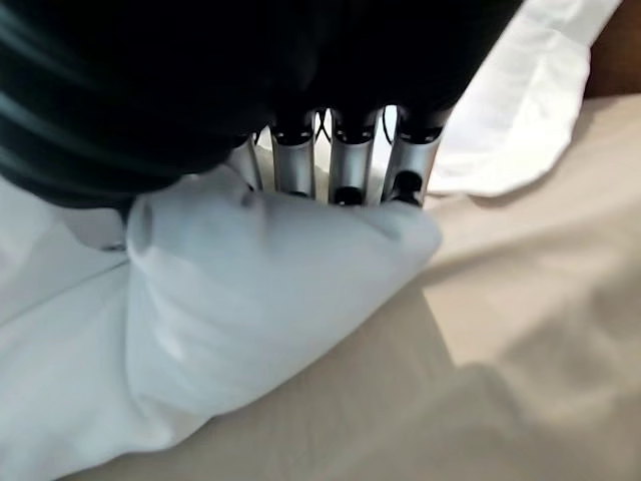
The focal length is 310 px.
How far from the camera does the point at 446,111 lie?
0.455 feet

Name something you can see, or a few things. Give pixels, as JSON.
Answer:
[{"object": "tan sheet", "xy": [521, 332]}]

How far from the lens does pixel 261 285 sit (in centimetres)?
10.4

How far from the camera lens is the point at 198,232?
0.101 m

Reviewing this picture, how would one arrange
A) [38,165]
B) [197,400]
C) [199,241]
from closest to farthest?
[38,165] < [199,241] < [197,400]

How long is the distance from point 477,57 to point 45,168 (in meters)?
0.106

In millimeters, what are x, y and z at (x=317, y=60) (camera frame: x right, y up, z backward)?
(4, 58, -94)

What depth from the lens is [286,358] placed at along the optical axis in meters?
0.115

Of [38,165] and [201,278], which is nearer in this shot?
[38,165]

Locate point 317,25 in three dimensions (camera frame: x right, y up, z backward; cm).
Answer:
(0.3, 6.3, -8.7)

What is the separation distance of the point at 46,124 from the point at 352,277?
89 mm

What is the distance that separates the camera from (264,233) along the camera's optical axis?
0.104 meters

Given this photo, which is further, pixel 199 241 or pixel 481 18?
pixel 199 241

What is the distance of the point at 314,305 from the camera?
0.109 metres

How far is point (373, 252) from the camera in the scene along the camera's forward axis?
0.112m

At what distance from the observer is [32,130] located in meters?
0.063

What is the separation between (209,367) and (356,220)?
0.237ft

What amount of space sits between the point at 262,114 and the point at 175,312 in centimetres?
6.8
